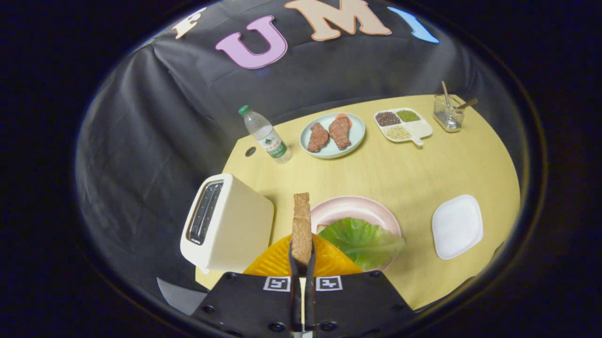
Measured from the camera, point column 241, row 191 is 11.0 inches away.
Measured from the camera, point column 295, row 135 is 22.5 inches away.
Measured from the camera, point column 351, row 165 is 15.2 inches away.
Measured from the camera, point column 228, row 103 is 25.4 inches away.
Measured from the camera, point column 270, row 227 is 13.1 inches away.
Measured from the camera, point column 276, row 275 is 2.8 inches away.
